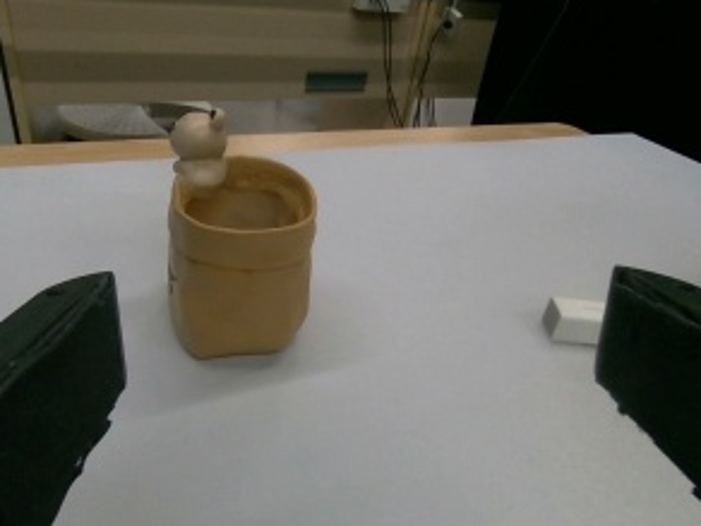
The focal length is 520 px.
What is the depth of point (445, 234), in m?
0.390
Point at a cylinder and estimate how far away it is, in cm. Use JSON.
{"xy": [574, 318], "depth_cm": 28.8}
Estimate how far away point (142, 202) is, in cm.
37.8
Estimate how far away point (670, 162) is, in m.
0.597
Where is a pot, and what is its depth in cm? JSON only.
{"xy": [241, 267], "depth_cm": 22.3}
